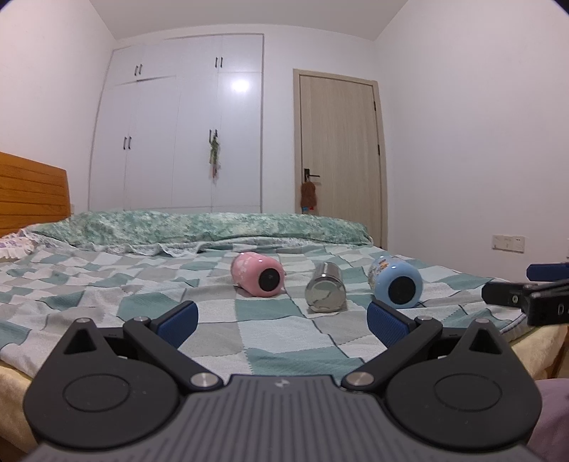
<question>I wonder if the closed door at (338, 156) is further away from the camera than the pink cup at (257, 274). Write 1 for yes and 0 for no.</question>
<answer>1</answer>
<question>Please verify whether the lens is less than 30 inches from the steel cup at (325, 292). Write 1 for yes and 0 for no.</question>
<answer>1</answer>
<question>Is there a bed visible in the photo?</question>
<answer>Yes, a bed is visible in the photo.</answer>
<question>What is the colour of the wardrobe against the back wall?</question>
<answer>White</answer>
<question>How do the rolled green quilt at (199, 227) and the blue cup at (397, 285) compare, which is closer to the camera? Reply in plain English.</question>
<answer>The closer one is the blue cup.</answer>
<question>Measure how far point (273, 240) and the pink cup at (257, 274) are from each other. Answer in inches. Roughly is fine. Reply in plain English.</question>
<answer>Roughly 24 inches in a straight line.</answer>
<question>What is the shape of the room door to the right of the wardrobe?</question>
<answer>The door is a tall, upright rectangle.</answer>
